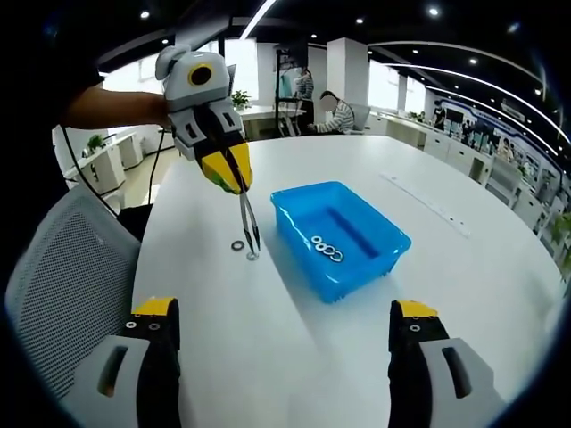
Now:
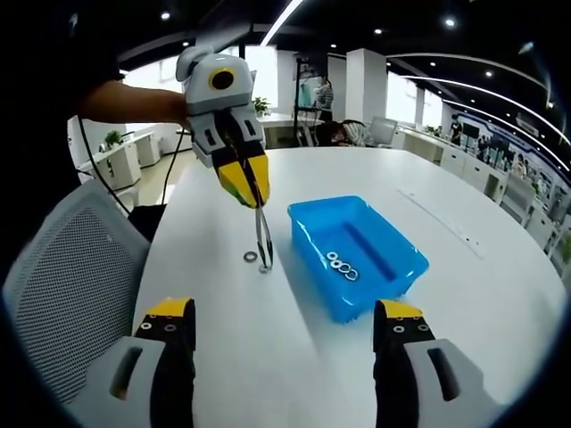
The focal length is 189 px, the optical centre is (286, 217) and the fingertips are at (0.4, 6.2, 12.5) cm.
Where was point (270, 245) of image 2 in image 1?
[256, 230]
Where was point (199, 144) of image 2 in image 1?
[180, 139]
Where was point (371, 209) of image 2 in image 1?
[353, 194]
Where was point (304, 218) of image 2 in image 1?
[287, 205]
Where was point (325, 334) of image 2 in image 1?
[314, 316]
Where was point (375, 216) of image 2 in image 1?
[356, 200]
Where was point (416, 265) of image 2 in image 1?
[399, 244]
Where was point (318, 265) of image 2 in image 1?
[303, 249]
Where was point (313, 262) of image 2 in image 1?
[298, 246]
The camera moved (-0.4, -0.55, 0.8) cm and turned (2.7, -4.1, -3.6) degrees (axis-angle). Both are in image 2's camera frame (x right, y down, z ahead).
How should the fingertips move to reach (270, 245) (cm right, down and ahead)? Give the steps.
In image 1: (256, 230)
Lens distortion: small
Corrected for the turn = (256, 230) rotated by (-2.7, 4.1, 3.6) degrees = (269, 237)
Disparity in y = 237 - 245 = -8 px, too small to triangulate
Depth: about 22.1 cm
Right of the camera = (x - centre x) * depth / focal length = (270 - 286) * 22.1 / 189 = -1.9 cm
Down from the camera = (y - centre y) * depth / focal length = (245 - 217) * 22.1 / 189 = 3.3 cm
From the fingertips = (right, down, depth) - fingertips = (-1.9, 3.3, 22.1) - (0.4, 6.2, 12.5) = (-2.3, -2.9, 9.6) cm
Between the fingers? no
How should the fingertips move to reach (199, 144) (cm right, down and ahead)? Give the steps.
In image 1: (180, 139)
Lens distortion: too large to triangulate
Depth: about 16.6 cm
Right of the camera: about -8.8 cm
Down from the camera: about -7.4 cm
From the fingertips = (right, down, depth) - fingertips = (-8.8, -7.4, 16.6) - (0.4, 6.2, 12.5) = (-9.2, -13.6, 4.1) cm
Between the fingers? no
